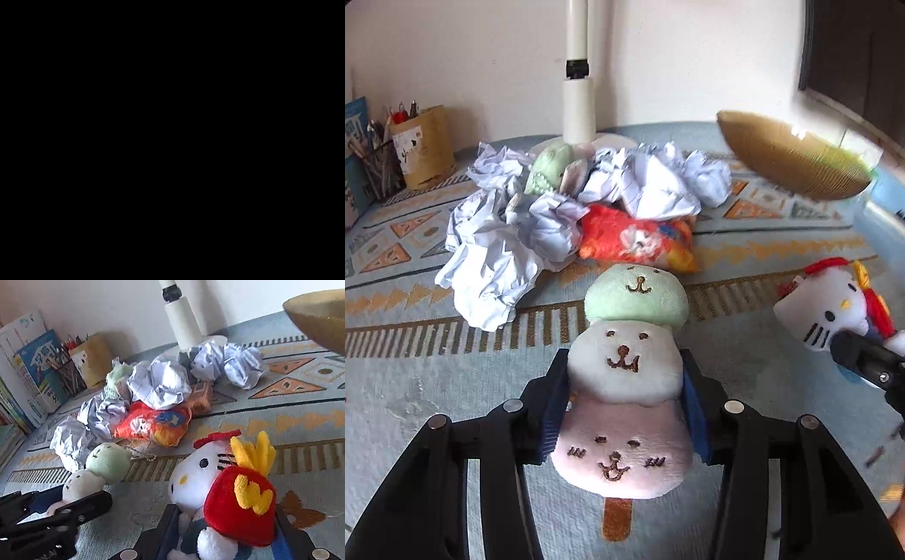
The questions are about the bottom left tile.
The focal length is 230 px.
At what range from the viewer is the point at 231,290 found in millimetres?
400

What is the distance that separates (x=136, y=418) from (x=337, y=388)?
204mm

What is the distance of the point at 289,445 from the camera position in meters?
0.15

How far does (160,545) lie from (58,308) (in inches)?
27.52

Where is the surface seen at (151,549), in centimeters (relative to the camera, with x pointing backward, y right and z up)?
(-7.5, -0.9, -4.6)

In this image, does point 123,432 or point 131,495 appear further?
point 123,432

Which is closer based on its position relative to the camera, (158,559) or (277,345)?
(158,559)

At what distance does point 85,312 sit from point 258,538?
63.7 centimetres

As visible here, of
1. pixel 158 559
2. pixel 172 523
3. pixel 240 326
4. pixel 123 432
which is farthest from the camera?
pixel 240 326

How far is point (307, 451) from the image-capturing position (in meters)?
0.14

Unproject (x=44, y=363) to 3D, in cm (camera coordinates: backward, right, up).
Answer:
(-57.2, -36.7, 16.5)

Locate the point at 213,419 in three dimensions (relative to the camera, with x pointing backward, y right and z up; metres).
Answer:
(-0.224, 0.040, 0.000)

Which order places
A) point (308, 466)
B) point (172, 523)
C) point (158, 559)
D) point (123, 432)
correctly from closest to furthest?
point (158, 559) → point (172, 523) → point (308, 466) → point (123, 432)

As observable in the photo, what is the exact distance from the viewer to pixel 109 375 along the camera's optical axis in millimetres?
283

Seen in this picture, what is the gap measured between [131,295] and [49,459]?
0.38 m

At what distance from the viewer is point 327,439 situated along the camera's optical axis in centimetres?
14.1

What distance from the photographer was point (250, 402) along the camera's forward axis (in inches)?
8.75

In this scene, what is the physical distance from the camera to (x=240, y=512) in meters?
0.07

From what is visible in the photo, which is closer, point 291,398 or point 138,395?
point 291,398

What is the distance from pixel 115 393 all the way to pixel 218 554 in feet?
0.78

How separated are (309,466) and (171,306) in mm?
362

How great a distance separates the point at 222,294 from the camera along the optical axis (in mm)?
412

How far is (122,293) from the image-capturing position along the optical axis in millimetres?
481
